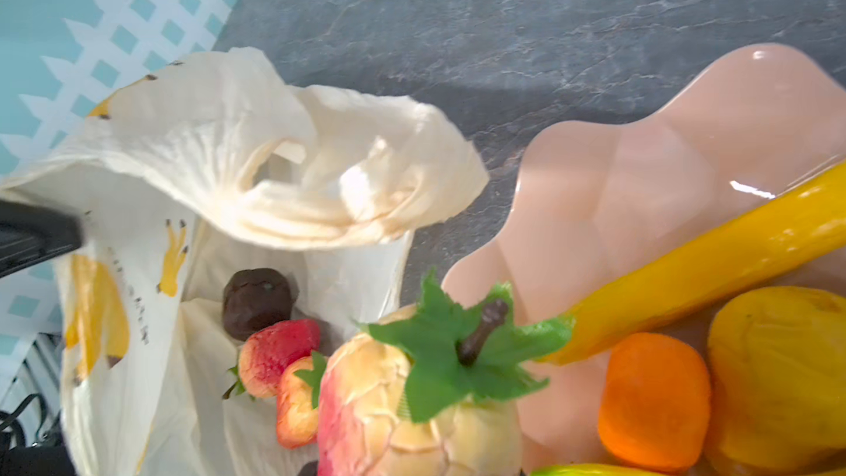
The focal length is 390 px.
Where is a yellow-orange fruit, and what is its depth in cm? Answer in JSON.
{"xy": [817, 377], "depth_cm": 14.0}
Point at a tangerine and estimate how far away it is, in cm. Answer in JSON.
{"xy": [654, 402], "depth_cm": 17.3}
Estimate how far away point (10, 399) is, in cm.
61.1
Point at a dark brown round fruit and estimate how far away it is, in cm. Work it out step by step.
Position in the image: (260, 298)
Opposite edges: (241, 271), (268, 326)
Size in pixels = sqrt((268 - 241)**2 + (326 - 271)**2) = 61 px
True size ~ 5.4 cm
Distance from the camera = focal length * true size / size in pixels = 390 * 5.4 / 61 = 34.5 cm
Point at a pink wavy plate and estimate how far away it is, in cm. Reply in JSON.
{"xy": [617, 184], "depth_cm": 22.9}
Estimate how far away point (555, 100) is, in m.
0.312
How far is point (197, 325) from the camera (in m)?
0.385
